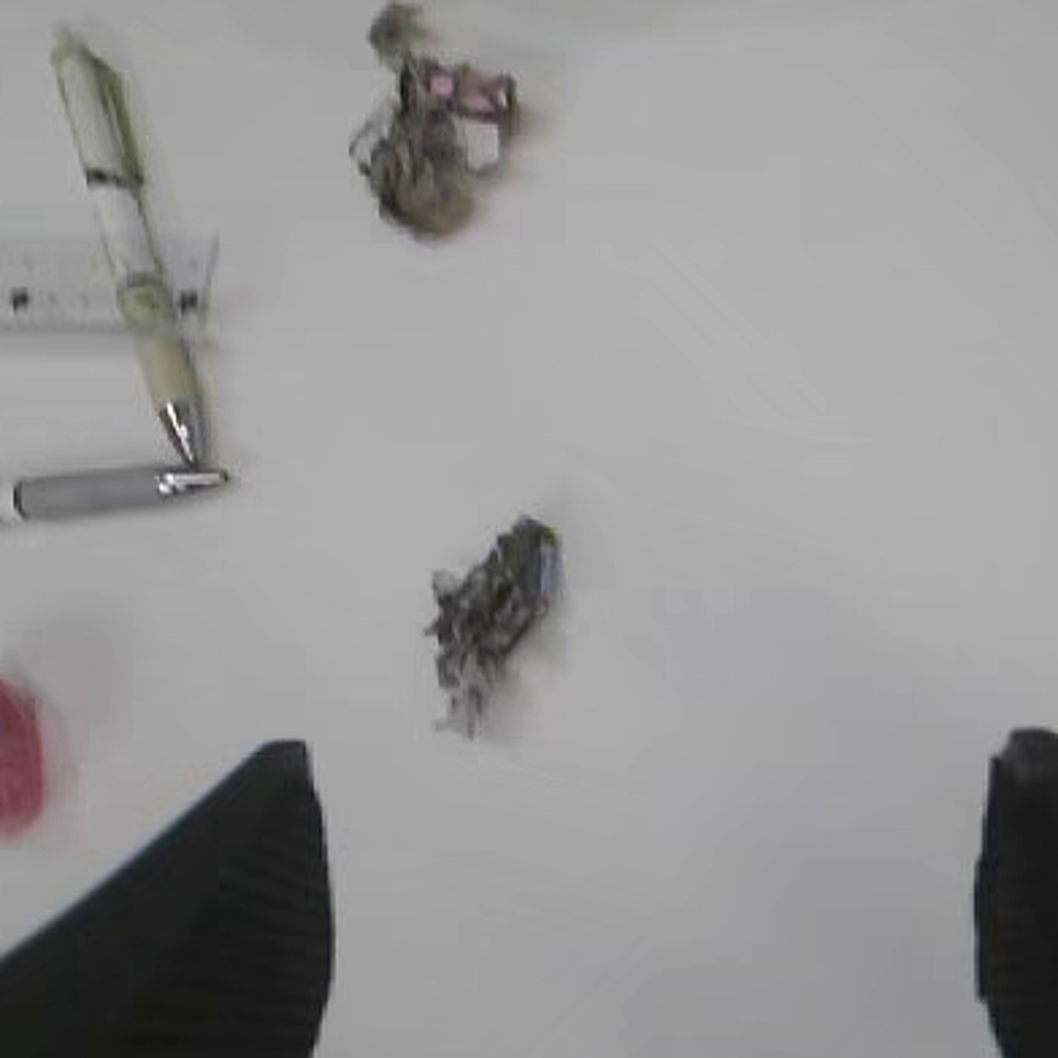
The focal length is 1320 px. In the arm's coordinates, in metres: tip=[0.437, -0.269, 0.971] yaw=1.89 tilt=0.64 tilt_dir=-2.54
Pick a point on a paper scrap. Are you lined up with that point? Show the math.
Paper scrap: pixel (493, 618)
Where the gripper would land if lowered straight down: (798, 754)
Gap right in the picture: about -0.070 m
Gap up in the picture: about 0.033 m
Picture right, in the arm's axes = (cos(yaw), sin(yaw)) = (cos(1.89), sin(1.89)) = (-0.314, 0.949)
Picture up, in the arm's axes = (-sin(yaw), cos(yaw)) = (-0.949, -0.314)
Move = gap right * picture right + gap up * picture up = -0.070 * (-0.314, 0.949) + 0.033 * (-0.949, -0.314) = (-0.009, -0.077) m
Goal = tip + move = (0.437, -0.269) + (-0.009, -0.077) = (0.428, -0.346) m
Length of the move = sqrt((-0.009)^2 + (-0.077)^2) = 0.078 m
Lined up (within 0.02 m)? 0.078 >= 0.02, so no
